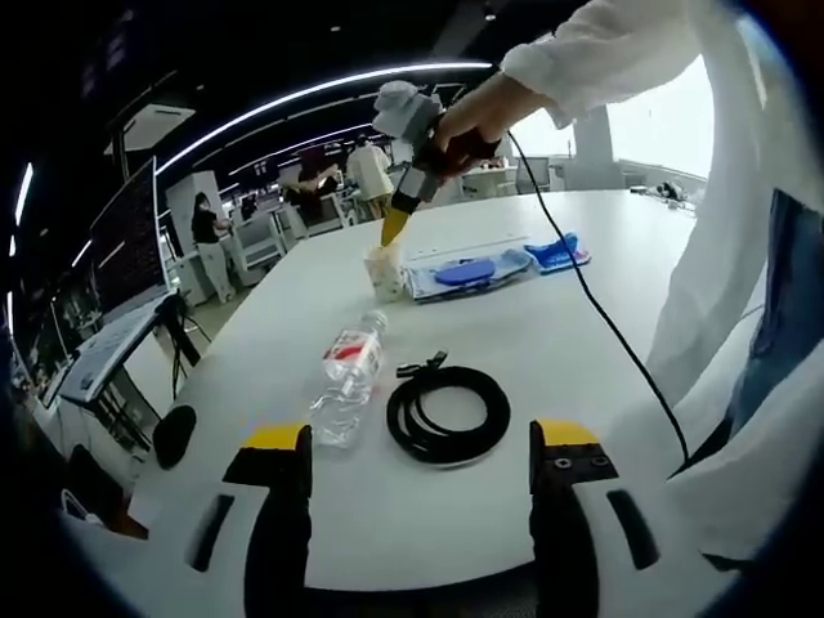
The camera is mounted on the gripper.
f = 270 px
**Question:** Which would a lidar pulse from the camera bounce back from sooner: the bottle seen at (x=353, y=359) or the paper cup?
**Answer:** the bottle

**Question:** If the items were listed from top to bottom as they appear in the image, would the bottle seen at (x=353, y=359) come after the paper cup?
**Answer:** yes

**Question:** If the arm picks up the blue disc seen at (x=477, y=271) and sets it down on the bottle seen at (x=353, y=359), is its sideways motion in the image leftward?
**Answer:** yes

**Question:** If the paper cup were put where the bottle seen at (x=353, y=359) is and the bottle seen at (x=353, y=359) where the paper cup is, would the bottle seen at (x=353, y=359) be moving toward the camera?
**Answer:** no

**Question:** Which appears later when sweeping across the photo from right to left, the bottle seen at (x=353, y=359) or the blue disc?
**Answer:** the bottle

